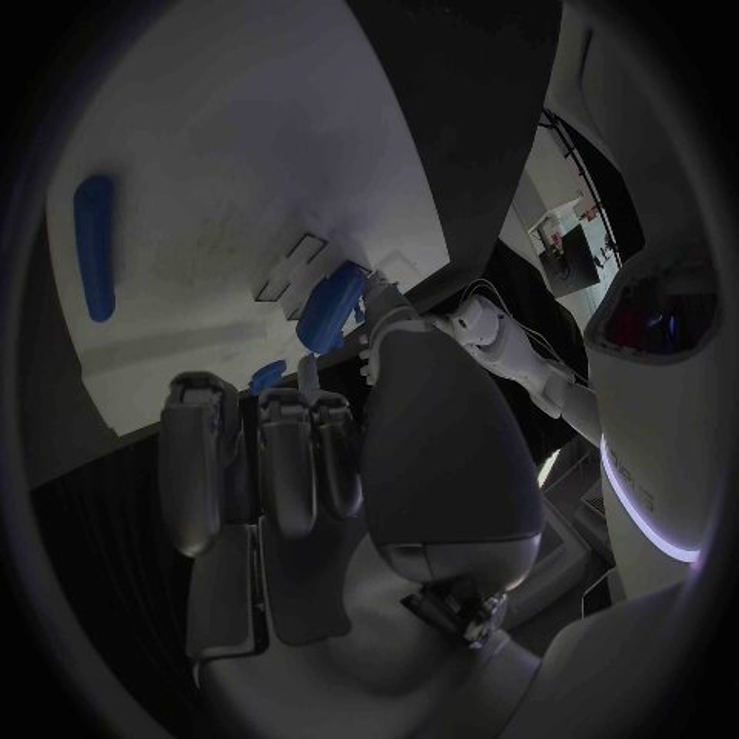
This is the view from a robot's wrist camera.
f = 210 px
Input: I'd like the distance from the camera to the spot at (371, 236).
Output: 14.6 cm
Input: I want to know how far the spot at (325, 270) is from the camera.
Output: 12.7 cm
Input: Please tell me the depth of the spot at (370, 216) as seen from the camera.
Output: 12.5 cm
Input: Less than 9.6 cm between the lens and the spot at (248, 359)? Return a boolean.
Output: false
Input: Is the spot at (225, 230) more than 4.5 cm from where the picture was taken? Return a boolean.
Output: true
